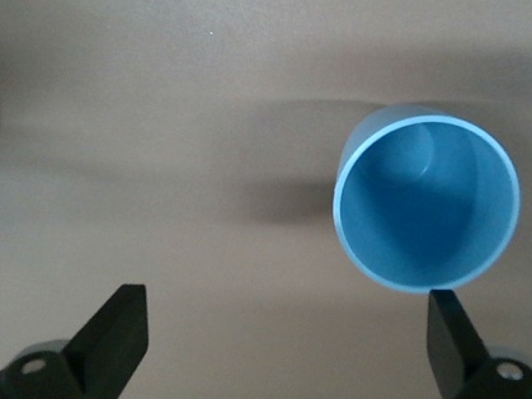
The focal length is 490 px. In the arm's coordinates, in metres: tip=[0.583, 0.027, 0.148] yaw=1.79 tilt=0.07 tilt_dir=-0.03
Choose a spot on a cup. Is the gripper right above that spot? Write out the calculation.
Cup: at (428, 200)
Where the gripper would land: (306, 193)
Offset right in the image ≈ 0.074 m
Offset up in the image ≈ -0.001 m
Image right, in the arm's axes = (cos(yaw), sin(yaw)) = (cos(1.79), sin(1.79)) = (-0.217, 0.976)
Image up, in the arm's axes = (-sin(yaw), cos(yaw)) = (-0.976, -0.217)
Move = offset right × image right + offset up × image up = 0.074 × (-0.217, 0.976) + (-0.001) × (-0.976, -0.217) = (-0.015, 0.072) m
New position = tip + move = (0.583, 0.027) + (-0.015, 0.072) = (0.568, 0.099) m
Length of the move = √((-0.015)² + 0.072²) = 0.074 m
Lined up (within 0.02 m)? 0.074 ≥ 0.02, so no
